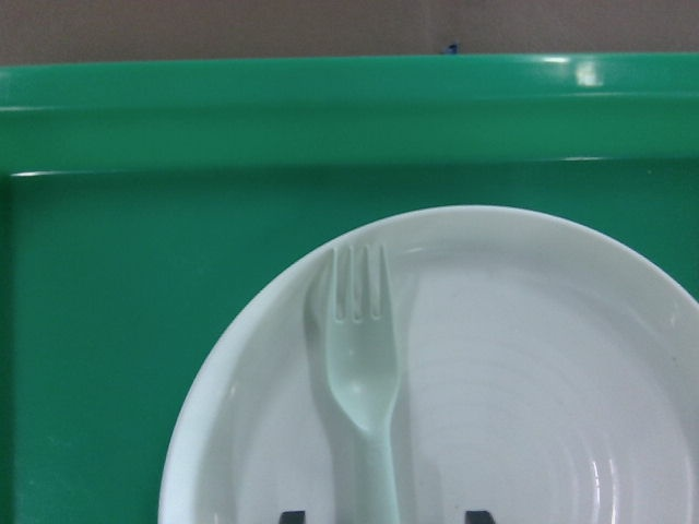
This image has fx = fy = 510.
I want to know how far pixel (611, 262) is from the camera. Give it in centimeters. Roughly is fine.
Answer:
16 cm
For pixel (522, 419) and pixel (213, 74), which is farther from the camera?
Answer:
Pixel (522, 419)
Please tell me the depth of pixel (62, 408) as seen from the camera. Give it in centimeters. Roughly is fine.
Answer:
17 cm
